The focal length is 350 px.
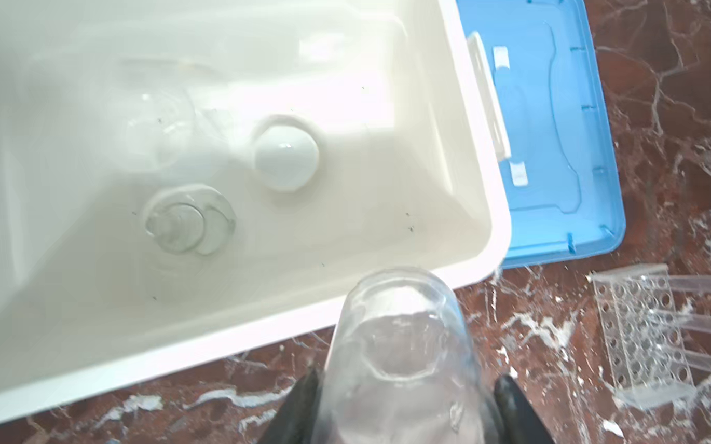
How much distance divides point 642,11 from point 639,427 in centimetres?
50.8

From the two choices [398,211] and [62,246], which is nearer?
[62,246]

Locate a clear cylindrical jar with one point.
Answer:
(398, 318)

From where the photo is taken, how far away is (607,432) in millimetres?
372

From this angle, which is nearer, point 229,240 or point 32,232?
point 32,232

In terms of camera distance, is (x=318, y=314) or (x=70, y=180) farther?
(x=70, y=180)

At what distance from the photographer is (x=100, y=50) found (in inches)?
11.39

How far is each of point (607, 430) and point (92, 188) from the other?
1.833 ft

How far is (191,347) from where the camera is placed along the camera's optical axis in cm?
20.7

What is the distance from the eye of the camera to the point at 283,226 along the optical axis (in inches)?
15.01

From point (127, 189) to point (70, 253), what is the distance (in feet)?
0.331

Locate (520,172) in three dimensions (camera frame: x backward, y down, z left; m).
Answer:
(-0.390, -0.055, -0.198)

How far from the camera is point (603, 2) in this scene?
41.9 cm

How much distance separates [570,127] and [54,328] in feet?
1.677

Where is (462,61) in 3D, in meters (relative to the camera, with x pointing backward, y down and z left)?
(-0.228, -0.104, -0.075)

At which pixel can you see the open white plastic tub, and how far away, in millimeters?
[474, 189], 237 millimeters

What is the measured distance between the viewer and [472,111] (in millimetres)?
225

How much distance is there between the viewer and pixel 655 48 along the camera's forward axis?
0.415m

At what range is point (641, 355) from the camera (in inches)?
14.69
